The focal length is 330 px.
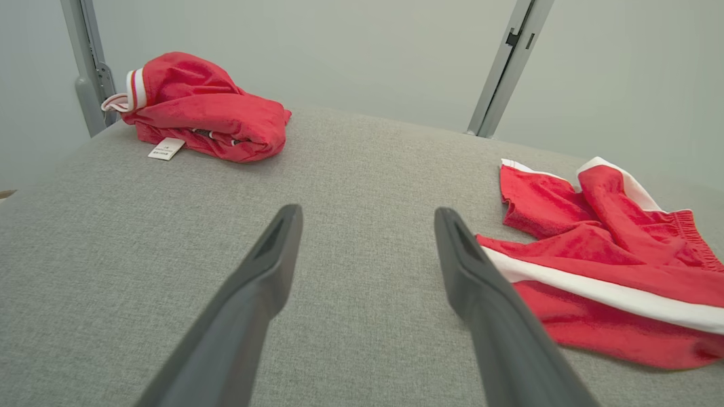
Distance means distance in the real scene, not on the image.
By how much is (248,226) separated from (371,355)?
0.14 metres

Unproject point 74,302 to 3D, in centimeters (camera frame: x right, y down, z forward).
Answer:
(-18.8, 6.5, 20.8)

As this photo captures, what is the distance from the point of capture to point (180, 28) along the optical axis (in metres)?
0.78

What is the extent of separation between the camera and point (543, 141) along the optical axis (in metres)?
0.92

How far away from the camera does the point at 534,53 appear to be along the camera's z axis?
0.78 m

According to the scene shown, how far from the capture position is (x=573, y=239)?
28.6 centimetres

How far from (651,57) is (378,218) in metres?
0.89

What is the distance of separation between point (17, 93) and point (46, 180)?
460 millimetres

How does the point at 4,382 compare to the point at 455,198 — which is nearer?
the point at 4,382

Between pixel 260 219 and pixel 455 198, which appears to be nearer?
pixel 260 219

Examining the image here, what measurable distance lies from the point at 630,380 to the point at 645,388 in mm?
12

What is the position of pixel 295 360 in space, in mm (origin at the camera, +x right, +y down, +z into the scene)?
(-42, 100, 210)

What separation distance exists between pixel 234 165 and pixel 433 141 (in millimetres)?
277

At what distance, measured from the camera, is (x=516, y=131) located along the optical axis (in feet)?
2.97

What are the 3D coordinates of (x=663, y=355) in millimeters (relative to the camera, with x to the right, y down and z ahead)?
(223, 113, 239)

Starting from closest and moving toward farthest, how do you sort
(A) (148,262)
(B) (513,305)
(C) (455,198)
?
1. (B) (513,305)
2. (A) (148,262)
3. (C) (455,198)

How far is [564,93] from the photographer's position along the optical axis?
0.83 meters

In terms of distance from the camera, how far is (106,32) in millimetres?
784

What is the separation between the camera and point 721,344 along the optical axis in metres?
0.24

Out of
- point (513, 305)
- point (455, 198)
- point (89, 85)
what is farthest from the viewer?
point (89, 85)

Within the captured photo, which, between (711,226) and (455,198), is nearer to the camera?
(455,198)

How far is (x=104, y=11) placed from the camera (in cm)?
75.5

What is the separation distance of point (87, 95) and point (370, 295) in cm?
86.2
